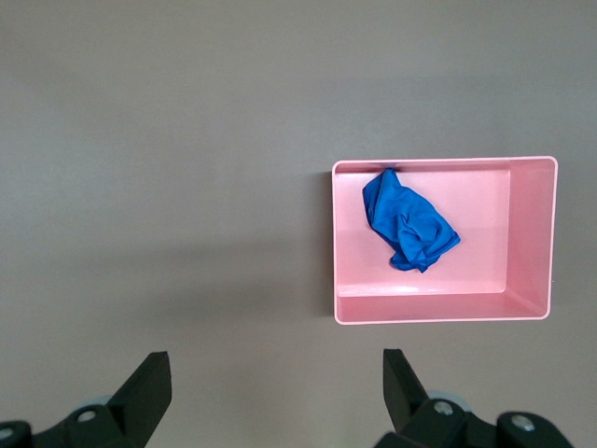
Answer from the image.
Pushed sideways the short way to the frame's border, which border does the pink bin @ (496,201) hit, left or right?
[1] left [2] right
2
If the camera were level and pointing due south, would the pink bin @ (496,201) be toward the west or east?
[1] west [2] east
1
